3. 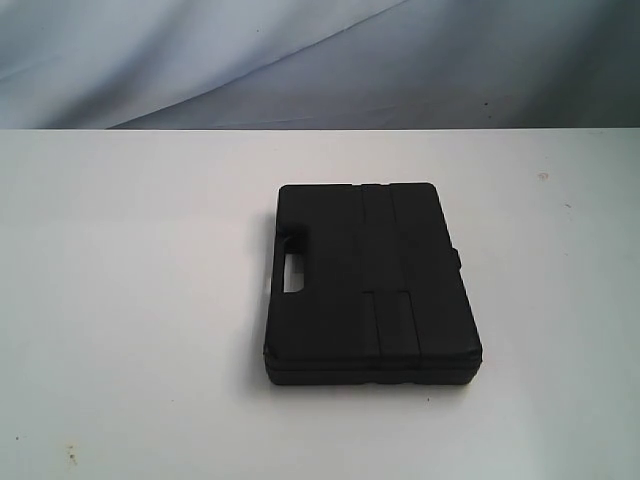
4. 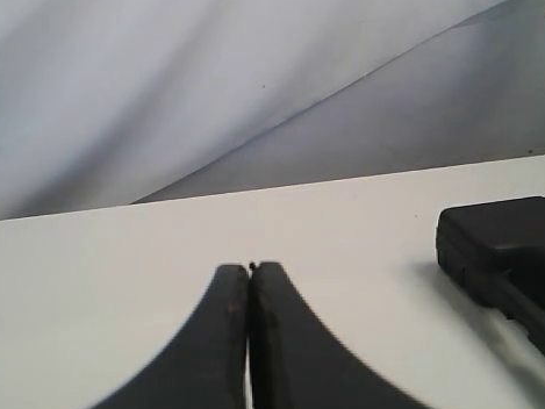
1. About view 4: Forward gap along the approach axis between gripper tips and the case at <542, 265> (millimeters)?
About 286 millimetres.
